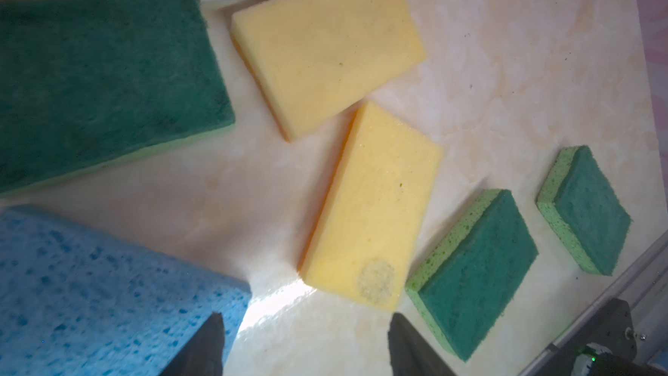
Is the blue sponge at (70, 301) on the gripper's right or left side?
left
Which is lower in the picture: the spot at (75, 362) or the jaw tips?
the spot at (75, 362)
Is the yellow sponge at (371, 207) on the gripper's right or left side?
right
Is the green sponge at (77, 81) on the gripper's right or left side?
left
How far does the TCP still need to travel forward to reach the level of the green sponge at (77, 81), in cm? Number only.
5.4
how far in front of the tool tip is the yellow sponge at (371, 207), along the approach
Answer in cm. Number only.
7.5
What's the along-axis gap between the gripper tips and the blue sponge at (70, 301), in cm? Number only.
1.7
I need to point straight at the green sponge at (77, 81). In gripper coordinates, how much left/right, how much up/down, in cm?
9.9 left, 7.5 up
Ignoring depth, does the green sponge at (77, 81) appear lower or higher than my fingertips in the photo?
higher
